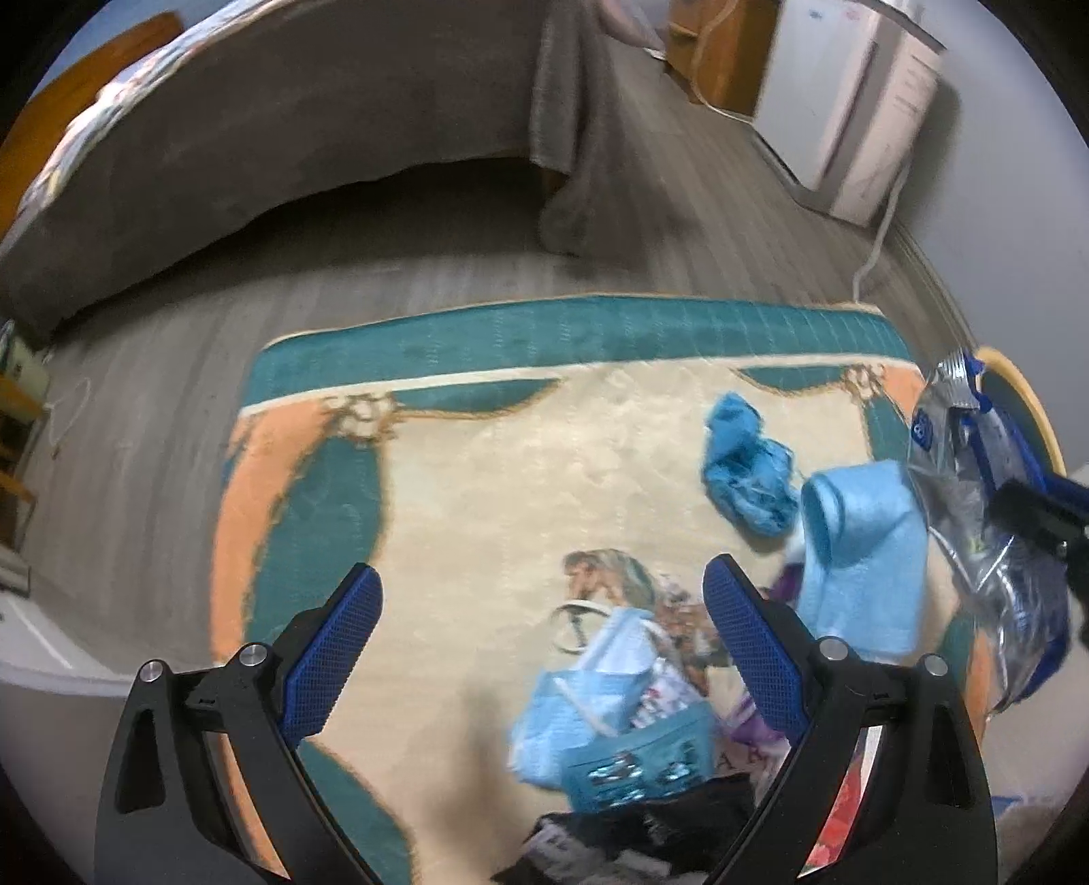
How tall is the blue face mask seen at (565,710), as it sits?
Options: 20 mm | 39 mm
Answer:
39 mm
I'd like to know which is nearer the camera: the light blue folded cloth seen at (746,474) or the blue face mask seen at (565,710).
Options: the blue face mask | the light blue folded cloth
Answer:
the blue face mask
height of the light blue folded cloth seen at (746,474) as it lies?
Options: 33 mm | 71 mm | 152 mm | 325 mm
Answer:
33 mm
